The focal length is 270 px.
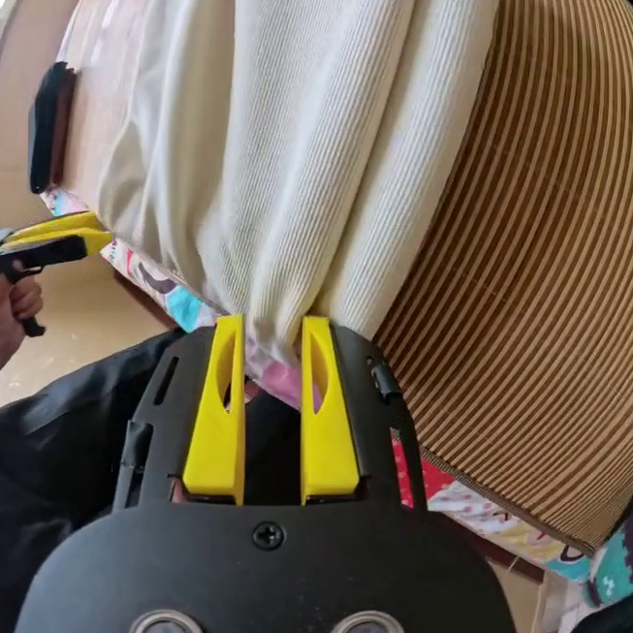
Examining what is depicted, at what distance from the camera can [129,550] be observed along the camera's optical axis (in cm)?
3.3

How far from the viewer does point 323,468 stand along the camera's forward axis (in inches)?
2.52

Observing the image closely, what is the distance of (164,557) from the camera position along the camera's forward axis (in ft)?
0.111

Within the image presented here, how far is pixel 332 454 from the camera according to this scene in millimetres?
68

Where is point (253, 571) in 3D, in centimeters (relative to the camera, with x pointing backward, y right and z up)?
(-3.6, -0.9, -4.7)

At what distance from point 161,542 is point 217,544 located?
0.038 ft

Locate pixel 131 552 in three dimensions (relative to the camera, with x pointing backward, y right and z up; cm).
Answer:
(-3.3, -3.4, -4.7)

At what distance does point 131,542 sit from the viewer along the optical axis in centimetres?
3.4

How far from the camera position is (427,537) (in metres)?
0.046

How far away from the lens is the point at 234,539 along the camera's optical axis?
4.0cm

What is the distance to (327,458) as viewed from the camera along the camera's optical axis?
0.218 feet

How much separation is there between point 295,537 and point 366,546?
0.58 inches
